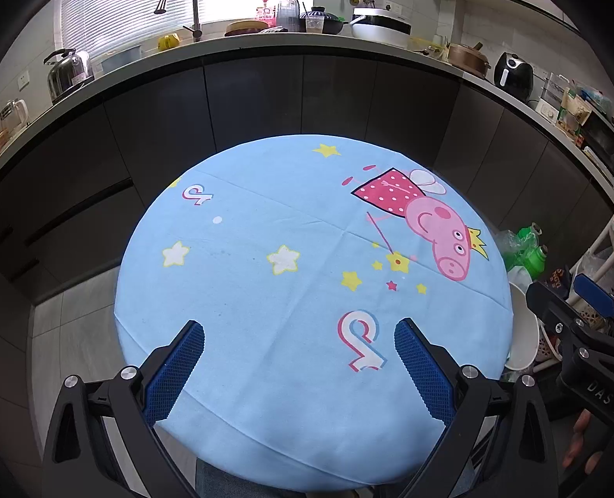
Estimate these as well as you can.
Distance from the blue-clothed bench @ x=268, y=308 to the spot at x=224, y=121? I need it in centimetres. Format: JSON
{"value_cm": 72.6}

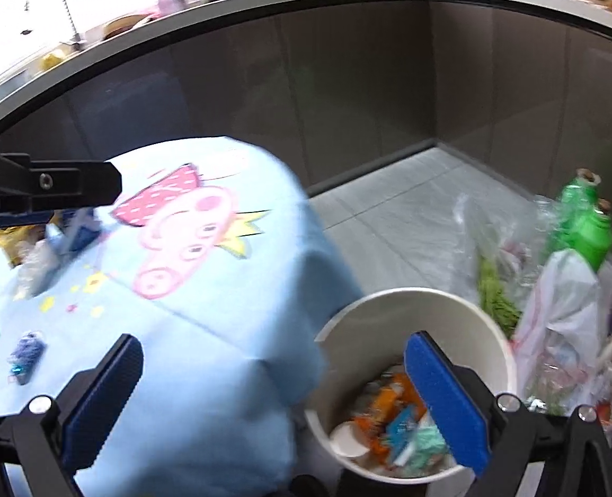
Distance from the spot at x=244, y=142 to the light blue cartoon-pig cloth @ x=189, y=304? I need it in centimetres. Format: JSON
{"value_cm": 88.0}

